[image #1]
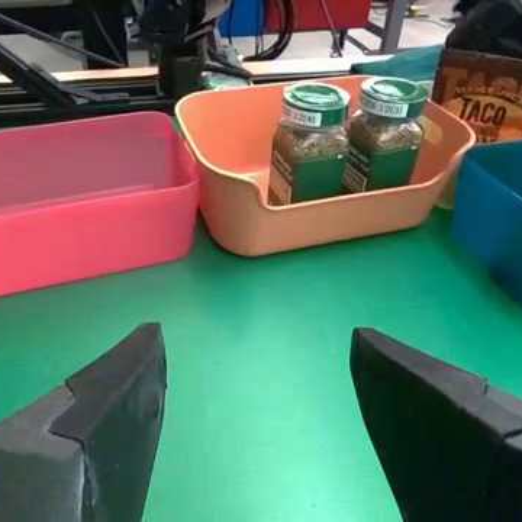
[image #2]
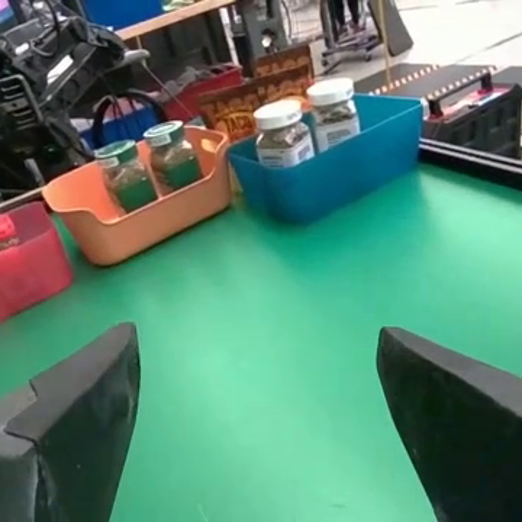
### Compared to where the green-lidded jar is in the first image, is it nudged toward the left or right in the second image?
left

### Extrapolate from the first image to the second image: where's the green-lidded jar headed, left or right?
left

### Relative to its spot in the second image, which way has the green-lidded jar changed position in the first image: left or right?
right

